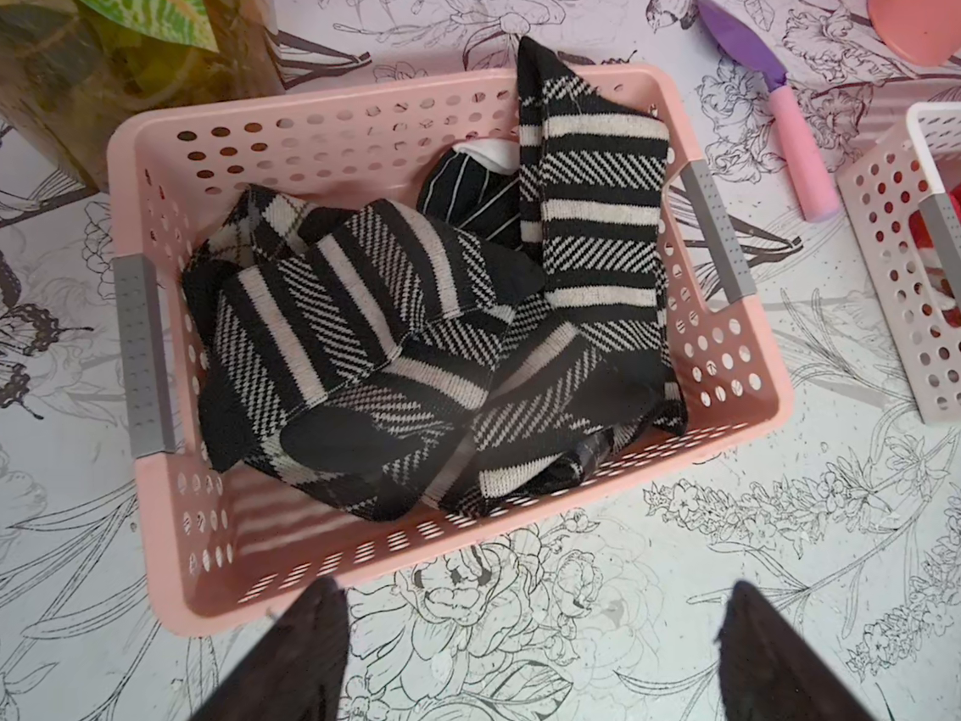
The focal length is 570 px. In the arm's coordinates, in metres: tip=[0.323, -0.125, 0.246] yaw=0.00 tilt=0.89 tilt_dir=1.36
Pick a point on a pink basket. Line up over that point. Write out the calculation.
Pink basket: at (238, 538)
Spot straight below the gripper: (426, 563)
Gap right in the image ≈ -0.093 m
Gap up in the image ≈ 0.011 m
Image right, in the arm's axes = (cos(yaw), sin(yaw)) = (cos(0.00), sin(0.00)) = (1.000, 0.000)
Image up, in the arm's axes = (-sin(yaw), cos(yaw)) = (0.000, 1.000)
Move = gap right × image right + gap up × image up = -0.093 × (1.000, 0.000) + 0.011 × (0.000, 1.000) = (-0.093, 0.011) m
Goal = tip + move = (0.323, -0.125) + (-0.093, 0.011) = (0.230, -0.114) m
Distance to move = √((-0.093)² + 0.011²) = 0.094 m
Lined up before moving (within 0.02 m)? 0.094 ≥ 0.02, so no
